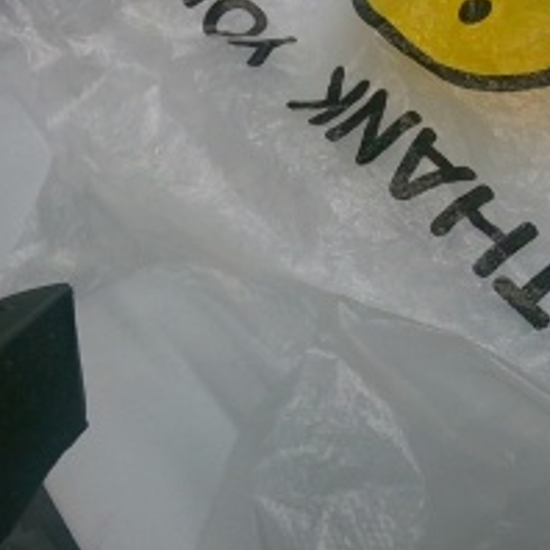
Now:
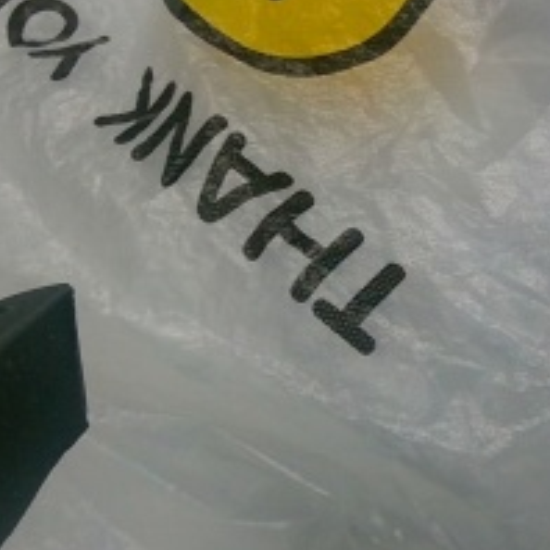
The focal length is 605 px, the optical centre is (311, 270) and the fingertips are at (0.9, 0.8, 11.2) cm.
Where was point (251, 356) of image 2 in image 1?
[429, 318]
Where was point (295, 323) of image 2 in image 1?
[475, 295]
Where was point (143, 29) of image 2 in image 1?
[333, 34]
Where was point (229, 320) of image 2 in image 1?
[410, 285]
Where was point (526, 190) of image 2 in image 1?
out of view
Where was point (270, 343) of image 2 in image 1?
[448, 308]
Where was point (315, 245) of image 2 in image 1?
[497, 231]
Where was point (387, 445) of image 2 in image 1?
out of view
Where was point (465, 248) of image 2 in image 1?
out of view
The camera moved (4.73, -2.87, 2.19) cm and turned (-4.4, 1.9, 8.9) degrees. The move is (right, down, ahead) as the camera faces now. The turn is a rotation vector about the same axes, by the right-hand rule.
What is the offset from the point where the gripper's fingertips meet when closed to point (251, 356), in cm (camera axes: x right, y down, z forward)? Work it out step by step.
In image 1: (429, 318)
Lens distortion: small
Without the rotation = (429, 318) rotated by (4.4, -1.9, -8.9) degrees = (411, 254)
Shift in x = 411 - 251 = 160 px
Pixels from centre = 411 - 311 = 100 px
Depth = (focal length * move right - pixels from centre * move ahead) / shift = (605 * 4.73 - 100 * 2.19) / 160 = (2861.65 - 219) / 160 = 2642.65 / 160 = 16.5 cm
Right of the camera = (x - centre x) * depth / focal length = (251 - 311) * 16.5 / 605 = -1.6 cm
Down from the camera = (y - centre y) * depth / focal length = (356 - 270) * 16.5 / 605 = 2.3 cm
From the fingertips = (right, down, depth) - fingertips = (-1.6, 2.3, 16.5) - (0.9, 0.8, 11.2) = (-2.5, 1.5, 5.3) cm
Would closing now pinch that exact spot? no
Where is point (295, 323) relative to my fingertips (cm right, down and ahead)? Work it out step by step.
In image 1: (475, 295)
Lens distortion: small
Without the rotation = (475, 295) rotated by (4.4, -1.9, -8.9) degrees = (452, 225)
Shift in x = 452 - 295 = 157 px
Pixels from centre = 452 - 311 = 141 px
Depth = (focal length * move right - pixels from centre * move ahead) / shift = (605 * 4.73 - 141 * 2.19) / 157 = (2861.65 - 308.79) / 157 = 2552.86 / 157 = 16.3 cm
Right of the camera = (x - centre x) * depth / focal length = (295 - 311) * 16.3 / 605 = -0.4 cm
Down from the camera = (y - centre y) * depth / focal length = (323 - 270) * 16.3 / 605 = 1.4 cm
From the fingertips = (right, down, depth) - fingertips = (-0.4, 1.4, 16.3) - (0.9, 0.8, 11.2) = (-1.3, 0.6, 5.1) cm
Would closing now pinch that exact spot? no
